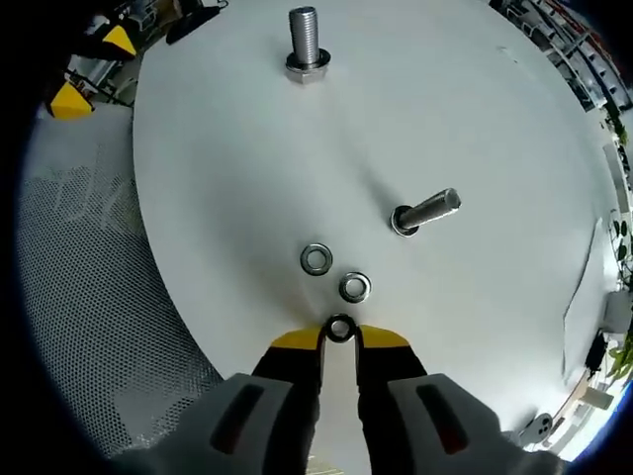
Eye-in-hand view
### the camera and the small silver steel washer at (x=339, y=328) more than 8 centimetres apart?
Yes

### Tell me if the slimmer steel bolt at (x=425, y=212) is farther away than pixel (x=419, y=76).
No

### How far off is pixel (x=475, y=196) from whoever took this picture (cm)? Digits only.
13.2

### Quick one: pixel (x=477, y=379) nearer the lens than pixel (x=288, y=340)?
No

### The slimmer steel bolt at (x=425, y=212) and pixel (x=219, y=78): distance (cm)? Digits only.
21.5

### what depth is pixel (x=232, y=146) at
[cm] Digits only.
13.1

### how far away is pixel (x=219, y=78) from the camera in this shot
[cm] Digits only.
13.8

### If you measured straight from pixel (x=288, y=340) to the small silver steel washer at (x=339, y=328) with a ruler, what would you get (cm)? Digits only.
4.4

